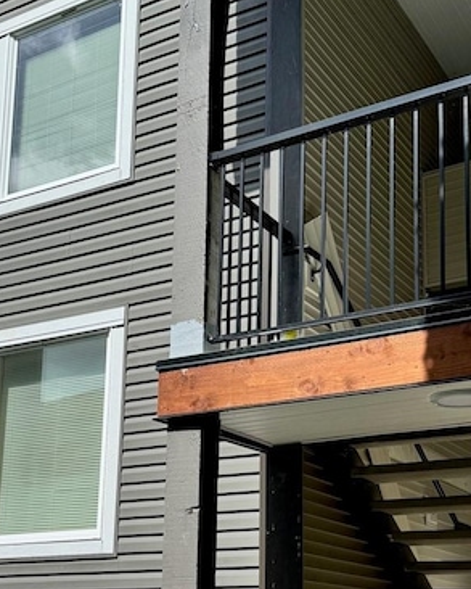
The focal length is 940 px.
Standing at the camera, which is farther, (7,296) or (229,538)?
(7,296)

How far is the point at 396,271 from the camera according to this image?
678 centimetres

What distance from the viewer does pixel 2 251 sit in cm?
689

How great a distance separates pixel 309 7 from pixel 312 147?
91 centimetres

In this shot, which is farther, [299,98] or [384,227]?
[384,227]

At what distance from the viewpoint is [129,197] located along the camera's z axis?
6.36m

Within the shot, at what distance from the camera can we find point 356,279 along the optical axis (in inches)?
241

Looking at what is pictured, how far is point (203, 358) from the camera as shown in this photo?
13.5 feet

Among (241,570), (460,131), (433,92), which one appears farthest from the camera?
(460,131)

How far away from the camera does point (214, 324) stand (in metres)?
4.30

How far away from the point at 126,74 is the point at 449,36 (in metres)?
2.84

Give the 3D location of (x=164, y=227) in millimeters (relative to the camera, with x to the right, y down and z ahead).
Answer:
(-452, -420, 6111)

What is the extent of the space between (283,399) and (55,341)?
2881 millimetres

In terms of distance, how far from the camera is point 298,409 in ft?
13.4

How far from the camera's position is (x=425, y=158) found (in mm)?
7793

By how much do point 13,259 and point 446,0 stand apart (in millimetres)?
3842

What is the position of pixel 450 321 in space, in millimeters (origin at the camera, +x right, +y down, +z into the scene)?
(819, 103, 3594)

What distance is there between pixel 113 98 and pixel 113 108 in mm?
81

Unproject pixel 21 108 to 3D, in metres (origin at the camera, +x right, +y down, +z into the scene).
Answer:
(-1.61, -1.39, 7.30)

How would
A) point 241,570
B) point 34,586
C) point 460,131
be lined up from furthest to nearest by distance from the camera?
point 460,131 > point 34,586 > point 241,570

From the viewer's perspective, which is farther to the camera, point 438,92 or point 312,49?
point 312,49

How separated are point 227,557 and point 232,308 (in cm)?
147

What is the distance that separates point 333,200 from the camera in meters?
5.97
